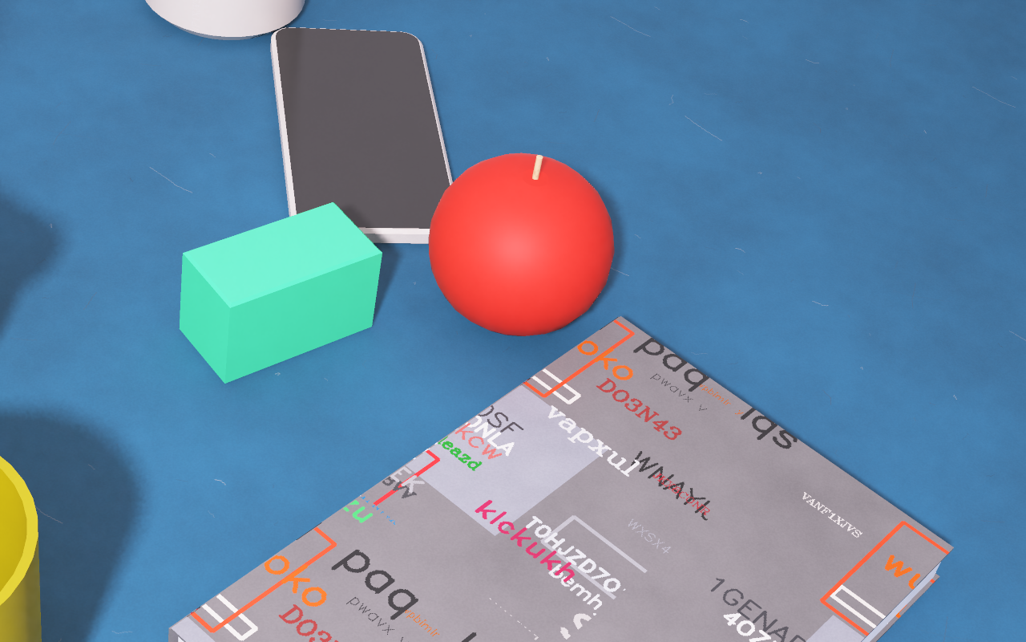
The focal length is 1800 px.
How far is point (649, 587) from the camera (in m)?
0.618
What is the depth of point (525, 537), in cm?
62.6
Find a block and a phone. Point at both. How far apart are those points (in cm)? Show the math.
Block: at (278, 290), depth ≈ 66.5 cm
Phone: at (360, 128), depth ≈ 79.8 cm
Offset in the image plane ≈ 7.6 cm
Depth offset = 79.8 − 66.5 = 13.3 cm
Total distance = √(offset in the image plane² + depth offset²) = √(7.6² + 13.3²) = 15.3 cm
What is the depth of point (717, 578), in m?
0.626
